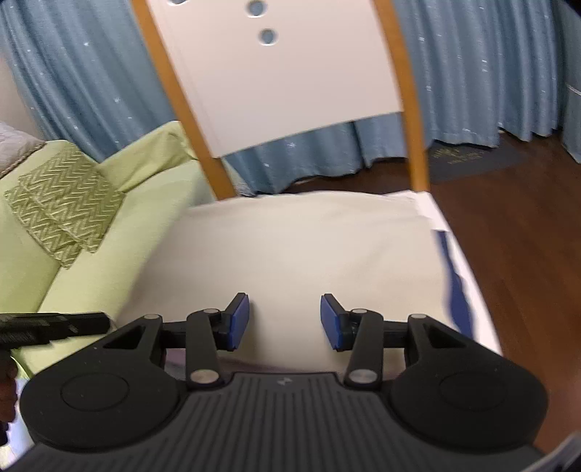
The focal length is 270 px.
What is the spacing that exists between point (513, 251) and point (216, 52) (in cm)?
93.4

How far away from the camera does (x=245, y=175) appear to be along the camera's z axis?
3.836 ft

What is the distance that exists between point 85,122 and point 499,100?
2038 mm

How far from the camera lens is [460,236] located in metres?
0.760

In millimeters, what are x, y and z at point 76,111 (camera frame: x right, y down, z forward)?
(-1001, -607, 855)

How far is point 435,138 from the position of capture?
3.639 feet

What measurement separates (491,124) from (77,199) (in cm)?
174.1

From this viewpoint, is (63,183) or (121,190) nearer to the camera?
(63,183)

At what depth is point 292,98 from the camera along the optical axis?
1.176 ft

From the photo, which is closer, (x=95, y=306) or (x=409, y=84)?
(x=409, y=84)

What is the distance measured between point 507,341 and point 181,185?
1.051m

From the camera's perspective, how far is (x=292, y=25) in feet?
0.922

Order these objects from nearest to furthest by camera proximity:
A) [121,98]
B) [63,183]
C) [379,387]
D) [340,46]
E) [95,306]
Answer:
[379,387]
[340,46]
[95,306]
[63,183]
[121,98]

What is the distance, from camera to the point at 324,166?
117.2 centimetres

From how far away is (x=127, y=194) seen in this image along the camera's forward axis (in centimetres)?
95.3

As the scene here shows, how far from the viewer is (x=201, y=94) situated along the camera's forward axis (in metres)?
0.356

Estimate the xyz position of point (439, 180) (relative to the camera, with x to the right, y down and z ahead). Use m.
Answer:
(0.620, -0.249, 0.973)
